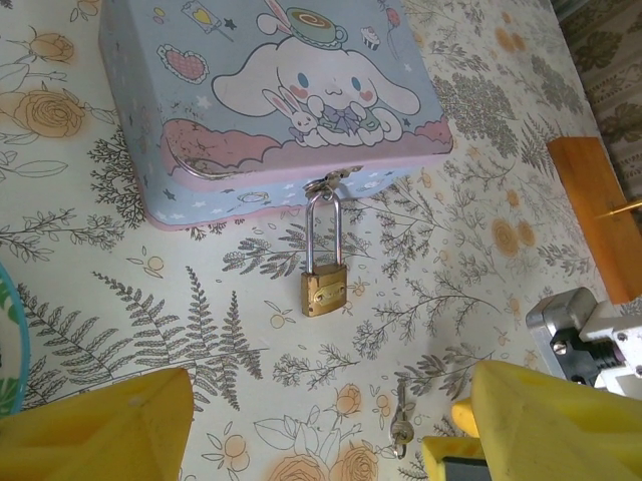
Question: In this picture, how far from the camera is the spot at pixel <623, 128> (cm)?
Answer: 63.8 cm

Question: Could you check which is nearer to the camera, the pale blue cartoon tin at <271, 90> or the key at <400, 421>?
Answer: The pale blue cartoon tin

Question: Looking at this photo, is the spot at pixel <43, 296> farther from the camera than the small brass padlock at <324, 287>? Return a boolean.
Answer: False

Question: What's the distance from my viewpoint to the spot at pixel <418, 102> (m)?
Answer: 0.235 m

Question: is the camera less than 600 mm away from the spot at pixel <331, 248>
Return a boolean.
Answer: True

